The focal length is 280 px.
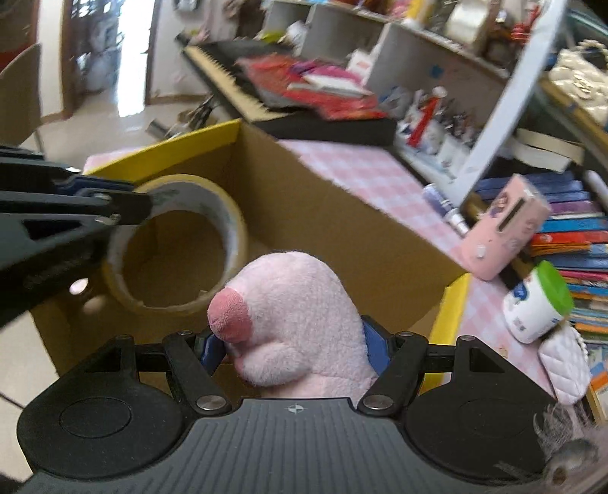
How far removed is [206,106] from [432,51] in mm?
1020

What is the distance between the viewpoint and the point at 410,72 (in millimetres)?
678

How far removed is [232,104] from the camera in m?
0.552

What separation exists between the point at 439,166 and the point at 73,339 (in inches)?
30.44

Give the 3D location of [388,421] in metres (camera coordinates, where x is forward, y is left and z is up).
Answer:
(0.049, -0.020, -0.035)

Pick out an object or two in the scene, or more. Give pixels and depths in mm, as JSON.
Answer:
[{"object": "pink plush toy", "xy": [300, 312], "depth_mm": 109}]

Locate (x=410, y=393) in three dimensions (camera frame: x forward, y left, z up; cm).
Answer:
(6.1, -2.9, -3.5)

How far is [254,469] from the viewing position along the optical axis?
0.037 metres

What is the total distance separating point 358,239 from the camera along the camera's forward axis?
0.229 meters

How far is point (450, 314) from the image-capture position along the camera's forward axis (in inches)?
6.26

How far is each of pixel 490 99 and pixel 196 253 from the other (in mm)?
824

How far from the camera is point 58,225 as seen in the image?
0.214 feet

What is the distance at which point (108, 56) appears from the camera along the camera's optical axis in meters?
2.021

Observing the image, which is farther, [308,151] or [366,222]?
[308,151]

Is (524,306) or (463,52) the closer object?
(524,306)

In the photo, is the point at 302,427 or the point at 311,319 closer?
the point at 302,427

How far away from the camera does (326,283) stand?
0.395 ft

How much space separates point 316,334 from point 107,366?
0.254 ft
